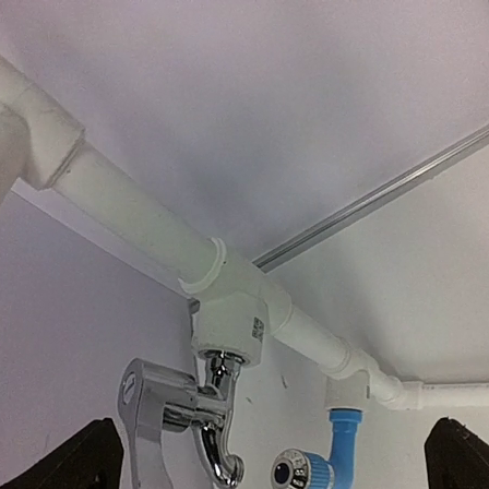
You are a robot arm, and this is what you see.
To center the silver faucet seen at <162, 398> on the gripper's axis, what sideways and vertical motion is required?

Left: 53 millimeters, down: 38 millimeters.

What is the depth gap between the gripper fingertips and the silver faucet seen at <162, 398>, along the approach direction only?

49 millimeters.

